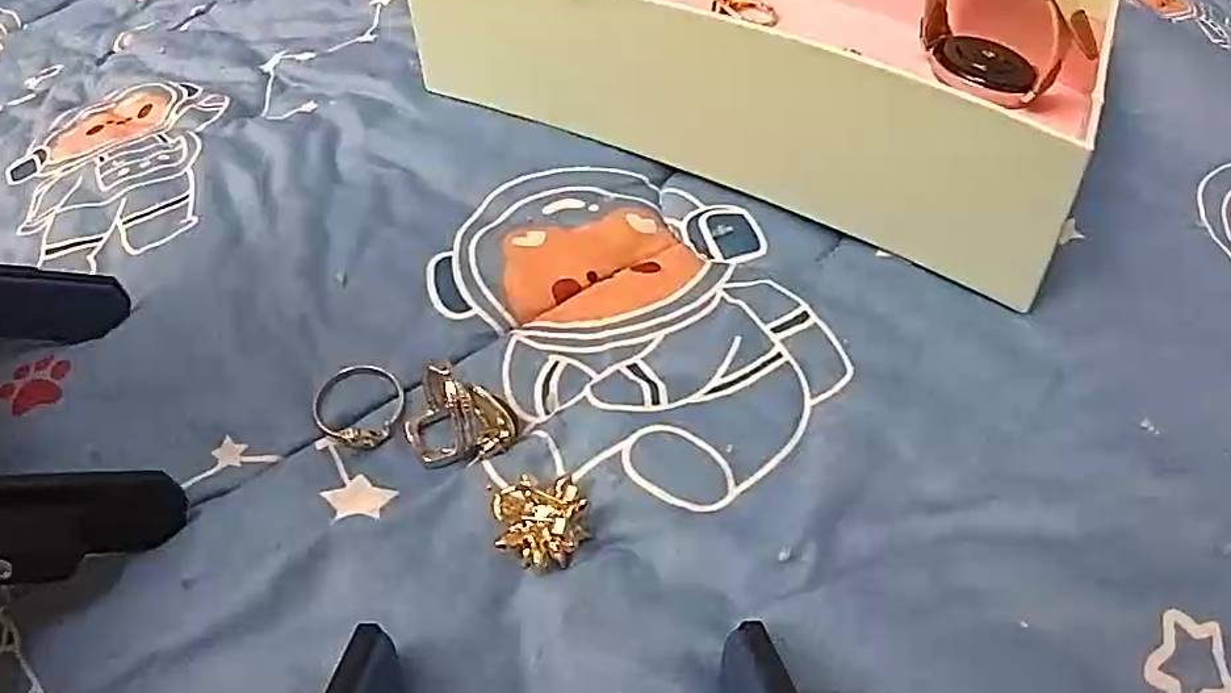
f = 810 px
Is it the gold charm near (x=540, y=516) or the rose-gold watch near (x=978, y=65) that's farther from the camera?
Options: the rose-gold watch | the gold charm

the rose-gold watch

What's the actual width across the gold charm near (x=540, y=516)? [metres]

0.015 metres

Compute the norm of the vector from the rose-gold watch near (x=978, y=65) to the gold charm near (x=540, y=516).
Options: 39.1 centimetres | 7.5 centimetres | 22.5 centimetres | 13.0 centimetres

22.5 centimetres

